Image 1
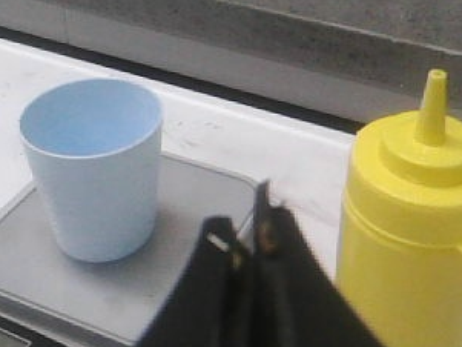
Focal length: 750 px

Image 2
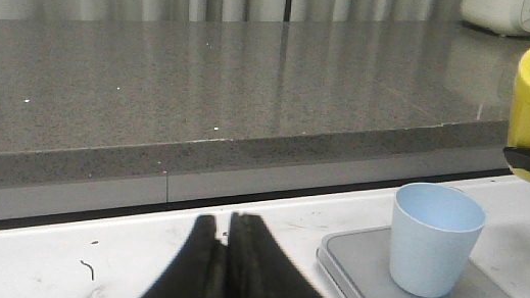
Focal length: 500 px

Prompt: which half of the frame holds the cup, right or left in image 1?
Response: Left

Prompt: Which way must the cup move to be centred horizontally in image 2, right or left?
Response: Left

